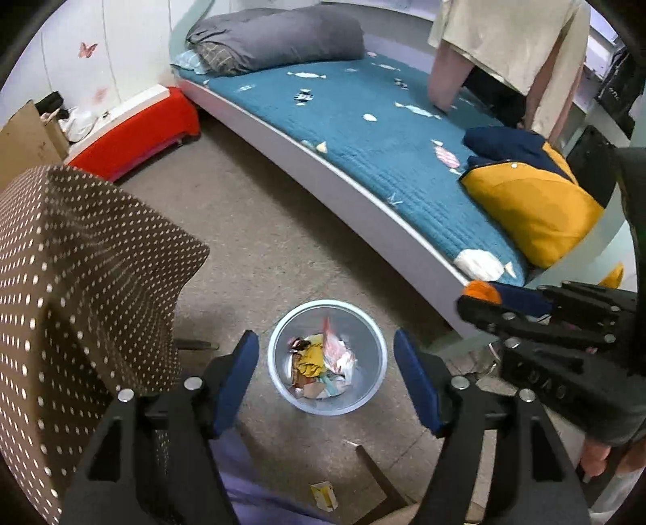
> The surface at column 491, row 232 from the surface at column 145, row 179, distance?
Best guess: 60.1 in.
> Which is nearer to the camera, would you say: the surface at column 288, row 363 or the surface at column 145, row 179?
It's the surface at column 288, row 363.
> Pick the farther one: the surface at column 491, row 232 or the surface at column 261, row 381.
The farther one is the surface at column 261, row 381.
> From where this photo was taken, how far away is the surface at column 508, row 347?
Somewhere near 3.2 in.
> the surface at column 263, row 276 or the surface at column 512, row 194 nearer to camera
The surface at column 512, row 194 is the nearer one.
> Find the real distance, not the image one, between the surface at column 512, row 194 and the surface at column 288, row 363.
That's roughly 27.3 in.
